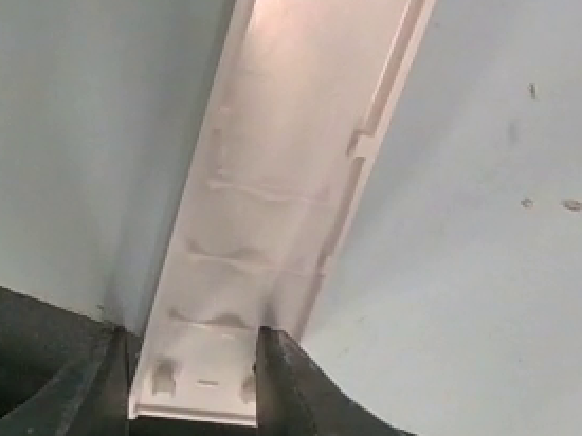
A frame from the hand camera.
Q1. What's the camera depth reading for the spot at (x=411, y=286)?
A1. 154 mm

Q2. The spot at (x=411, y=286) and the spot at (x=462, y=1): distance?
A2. 51 mm

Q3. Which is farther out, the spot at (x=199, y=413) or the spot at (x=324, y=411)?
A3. the spot at (x=199, y=413)

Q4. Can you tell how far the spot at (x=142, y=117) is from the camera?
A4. 127 mm

